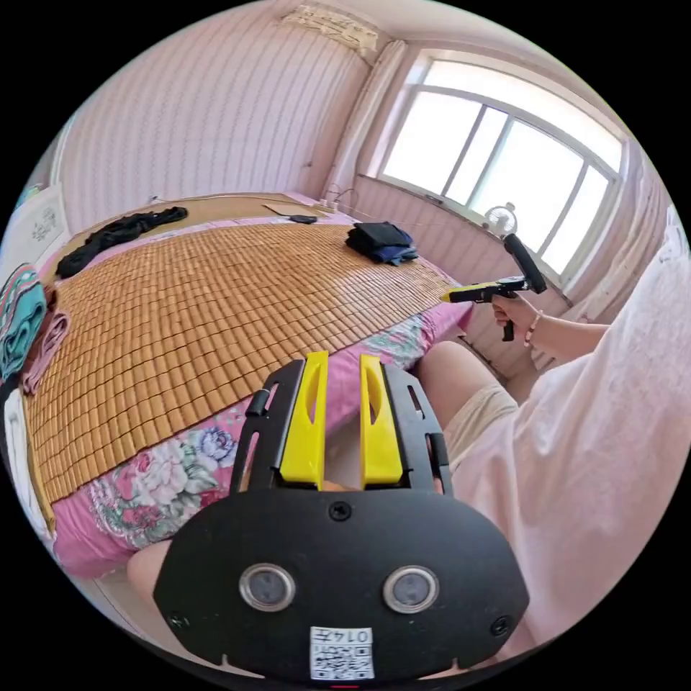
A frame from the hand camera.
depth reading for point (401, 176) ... 166.9 centimeters
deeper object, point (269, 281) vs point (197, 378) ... Point (269, 281)
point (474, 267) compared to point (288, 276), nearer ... Point (288, 276)
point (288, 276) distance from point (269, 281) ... 7.3 centimeters
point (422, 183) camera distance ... 157.0 centimeters
